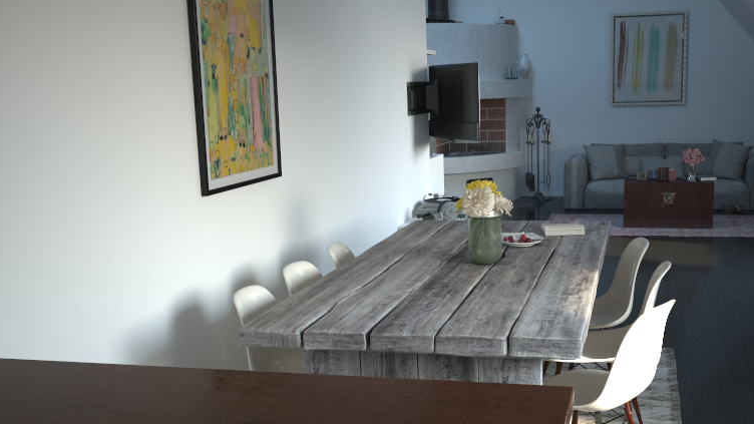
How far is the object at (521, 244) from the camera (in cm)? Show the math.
Edges: (502, 238), (541, 242)
True size ≈ 19.3 cm
Apparent size = √((541 - 502)² + (242 - 238)²) = 39 px
Focal length ≈ 890 px
Depth = focal length × true size / apparent size = 890 × 19.3 / 39 = 440.4 cm
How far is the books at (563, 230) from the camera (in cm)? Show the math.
Edges: (542, 229), (584, 228)
True size ≈ 22.4 cm
Apparent size = √((584 - 542)² + (229 - 228)²) = 42 px
Depth = focal length × true size / apparent size = 890 × 22.4 / 42 = 474.7 cm
